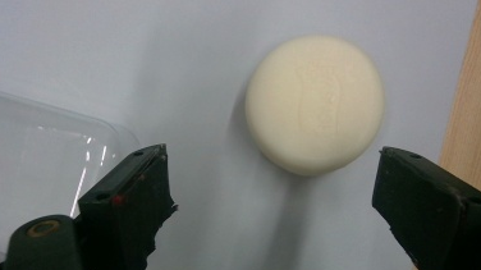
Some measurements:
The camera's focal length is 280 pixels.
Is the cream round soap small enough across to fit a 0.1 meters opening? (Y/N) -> Y
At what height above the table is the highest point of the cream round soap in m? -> It reaches 0.038 meters.
